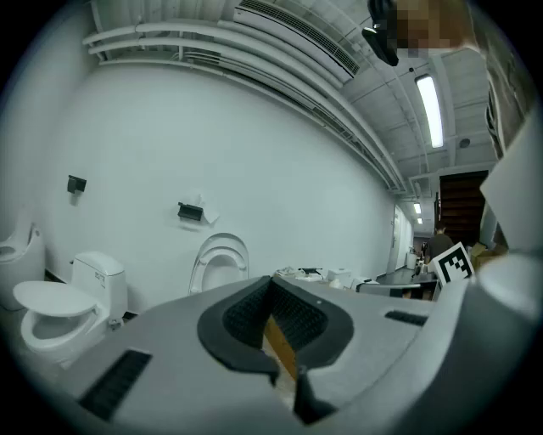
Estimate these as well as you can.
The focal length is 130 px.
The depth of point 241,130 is 108 cm.
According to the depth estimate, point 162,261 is 77 cm from the camera.
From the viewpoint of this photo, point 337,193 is 164 cm away.
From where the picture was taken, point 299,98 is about 128 cm away.
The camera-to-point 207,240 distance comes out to 77 cm.
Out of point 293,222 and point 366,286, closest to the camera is point 366,286.
